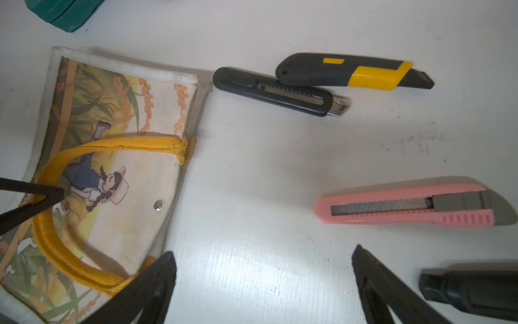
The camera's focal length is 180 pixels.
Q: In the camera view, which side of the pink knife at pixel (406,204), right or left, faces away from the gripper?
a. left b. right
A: b. right
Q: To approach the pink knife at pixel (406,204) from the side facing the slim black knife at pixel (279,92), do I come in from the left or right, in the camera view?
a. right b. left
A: b. left
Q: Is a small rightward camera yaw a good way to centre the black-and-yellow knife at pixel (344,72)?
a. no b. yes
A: b. yes
